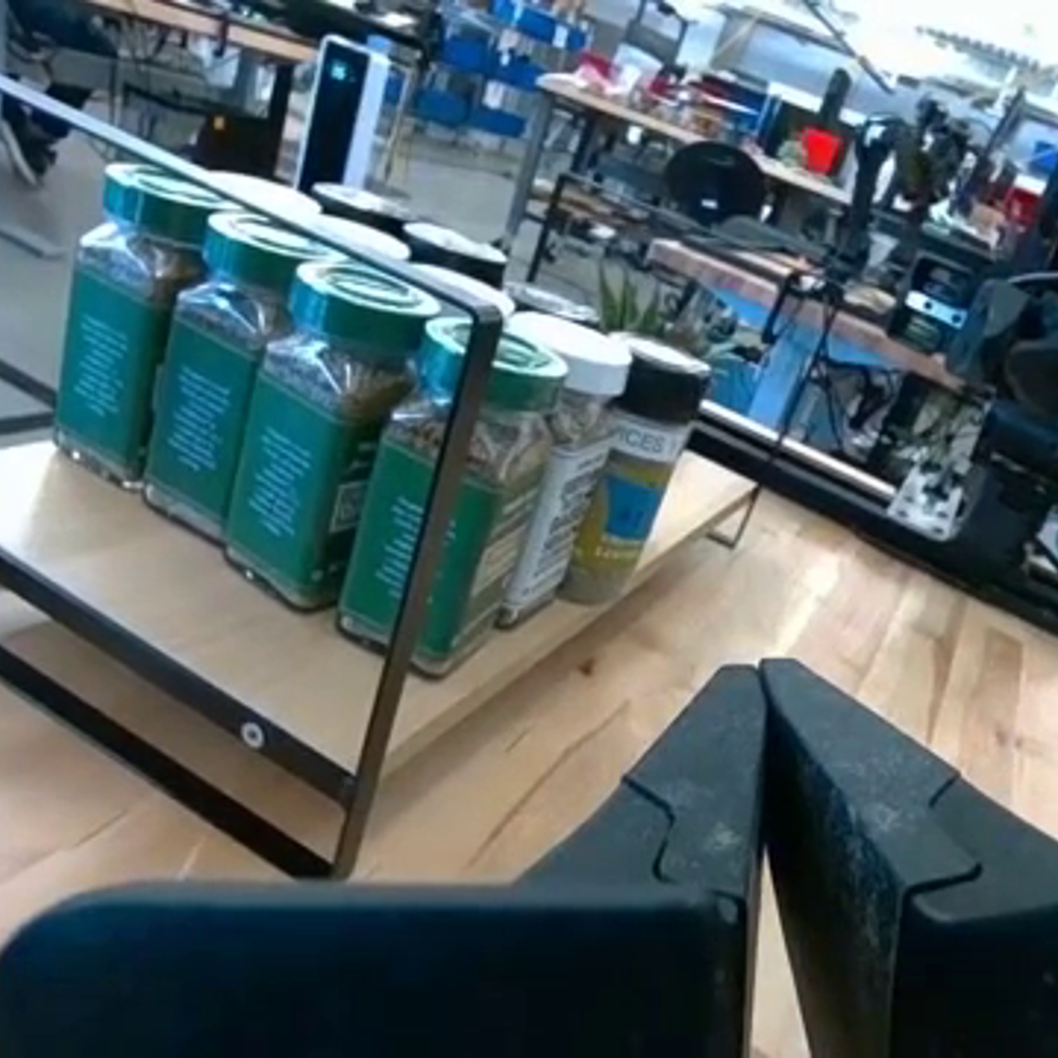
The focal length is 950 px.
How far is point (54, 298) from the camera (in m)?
2.674
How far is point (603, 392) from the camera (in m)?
0.328
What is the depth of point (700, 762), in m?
0.077
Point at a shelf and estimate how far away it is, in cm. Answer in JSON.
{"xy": [51, 545], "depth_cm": 30.5}
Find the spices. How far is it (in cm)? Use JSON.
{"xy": [315, 412], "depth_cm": 29.0}
